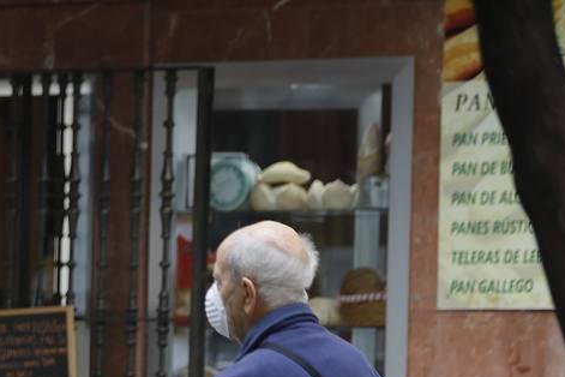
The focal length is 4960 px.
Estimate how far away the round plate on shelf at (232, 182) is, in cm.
1775.0
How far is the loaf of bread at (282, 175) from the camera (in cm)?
1762.5
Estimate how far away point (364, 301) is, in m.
17.422
